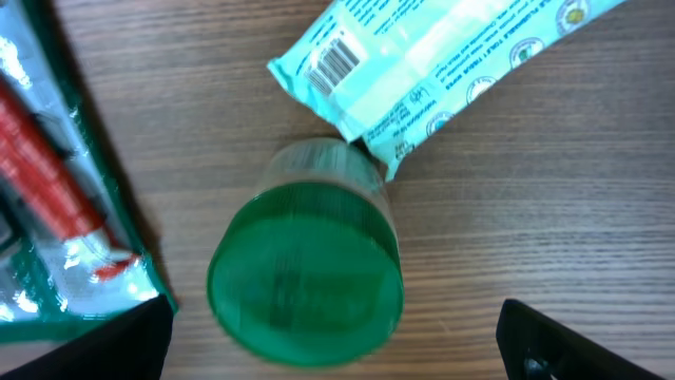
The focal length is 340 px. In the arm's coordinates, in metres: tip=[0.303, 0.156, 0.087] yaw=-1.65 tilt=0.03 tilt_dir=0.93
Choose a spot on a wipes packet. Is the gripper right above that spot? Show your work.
Wipes packet: pixel (392, 62)
Where the gripper would land: (335, 284)
Gap right in the image ~ 0.020 m
Gap up in the image ~ 0.062 m
Image right, in the arm's axes = (cos(yaw), sin(yaw)) = (cos(-1.65), sin(-1.65)) = (-0.079, -0.997)
Image up, in the arm's axes = (-sin(yaw), cos(yaw)) = (0.997, -0.079)
Move = gap right * image right + gap up * image up = 0.020 * (-0.079, -0.997) + 0.062 * (0.997, -0.079) = (0.060, -0.025) m
New position = tip + move = (0.303, 0.156) + (0.060, -0.025) = (0.363, 0.131) m
Length of the move = sqrt(0.060**2 + (-0.025)**2) = 0.065 m
Lined up (within 0.02 m)? 0.065 >= 0.02, so no
